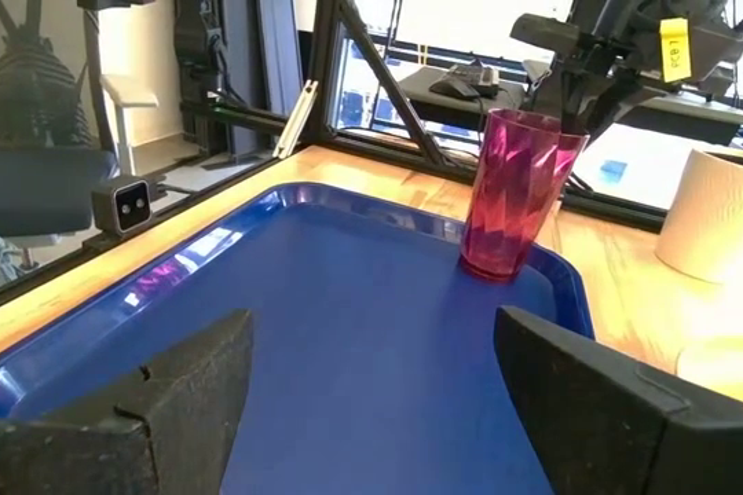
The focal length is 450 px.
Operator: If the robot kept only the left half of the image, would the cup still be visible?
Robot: no
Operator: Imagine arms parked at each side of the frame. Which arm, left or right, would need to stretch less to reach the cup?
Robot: right
